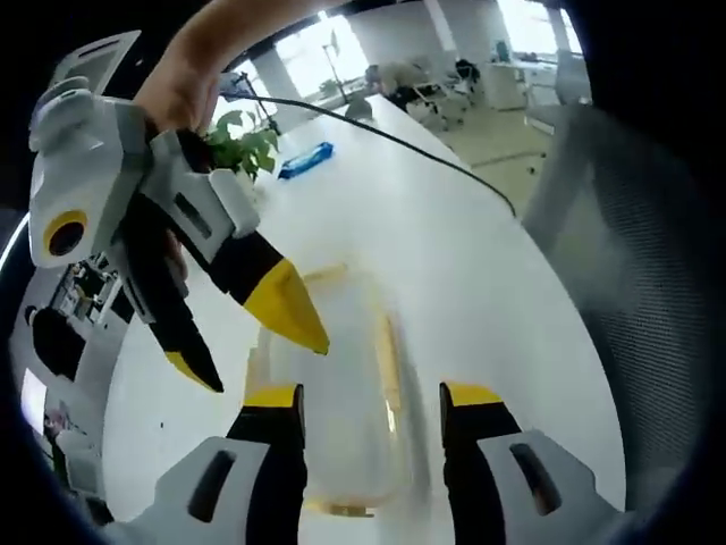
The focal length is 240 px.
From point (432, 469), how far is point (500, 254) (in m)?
0.222

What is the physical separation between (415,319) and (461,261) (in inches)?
3.30

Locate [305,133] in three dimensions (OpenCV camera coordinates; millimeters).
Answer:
(-352, -756, 1119)

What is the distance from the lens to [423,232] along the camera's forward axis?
0.991 feet

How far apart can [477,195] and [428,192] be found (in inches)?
3.09

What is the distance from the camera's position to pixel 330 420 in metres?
0.187

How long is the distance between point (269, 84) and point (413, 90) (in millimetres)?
2497

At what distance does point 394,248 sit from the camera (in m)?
0.302

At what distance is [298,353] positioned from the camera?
0.248 metres

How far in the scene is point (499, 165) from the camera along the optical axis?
1.658 m

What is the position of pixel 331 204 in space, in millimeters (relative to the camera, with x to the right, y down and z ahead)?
(-72, -127, 435)

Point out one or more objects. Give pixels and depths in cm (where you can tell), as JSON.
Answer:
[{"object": "clear plastic food container", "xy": [330, 385]}, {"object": "white worktop", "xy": [454, 250], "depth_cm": 26.5}]

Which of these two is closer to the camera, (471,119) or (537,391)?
(537,391)

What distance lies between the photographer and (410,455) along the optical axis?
14.7cm

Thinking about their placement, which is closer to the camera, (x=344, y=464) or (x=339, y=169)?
(x=344, y=464)

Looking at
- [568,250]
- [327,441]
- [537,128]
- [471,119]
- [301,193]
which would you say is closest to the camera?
[327,441]

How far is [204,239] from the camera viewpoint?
0.284ft

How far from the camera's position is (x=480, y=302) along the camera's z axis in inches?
8.41
